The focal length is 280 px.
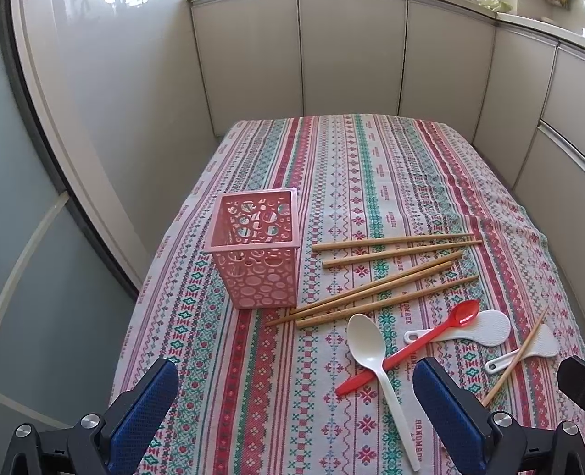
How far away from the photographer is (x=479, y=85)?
3.000 ft

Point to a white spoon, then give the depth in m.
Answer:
[375, 369], 0.232 m

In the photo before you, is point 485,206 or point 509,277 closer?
point 509,277

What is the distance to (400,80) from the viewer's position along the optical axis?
98.5 centimetres

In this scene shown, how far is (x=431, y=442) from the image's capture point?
7.24 inches

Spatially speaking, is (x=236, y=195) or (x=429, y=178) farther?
(x=429, y=178)

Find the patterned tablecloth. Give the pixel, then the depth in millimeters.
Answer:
(341, 177), 478 millimeters

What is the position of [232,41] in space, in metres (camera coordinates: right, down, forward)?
(-0.232, -0.787, 0.904)

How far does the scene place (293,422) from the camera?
211mm

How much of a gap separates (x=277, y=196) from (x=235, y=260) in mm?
79

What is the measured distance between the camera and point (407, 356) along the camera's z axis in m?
0.24

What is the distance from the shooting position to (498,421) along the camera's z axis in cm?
5.3

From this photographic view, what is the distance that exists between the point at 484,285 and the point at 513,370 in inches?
4.63

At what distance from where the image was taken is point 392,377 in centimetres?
23.5

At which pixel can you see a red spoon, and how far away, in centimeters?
[427, 337], 25.2 centimeters

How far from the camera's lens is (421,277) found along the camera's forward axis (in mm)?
313

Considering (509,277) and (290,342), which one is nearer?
(290,342)

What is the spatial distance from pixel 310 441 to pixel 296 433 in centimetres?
1.4

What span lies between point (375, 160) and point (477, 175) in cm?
22.2

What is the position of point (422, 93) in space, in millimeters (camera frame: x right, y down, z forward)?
(541, -634, 1006)

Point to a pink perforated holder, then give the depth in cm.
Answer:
(255, 250), 22.7 cm
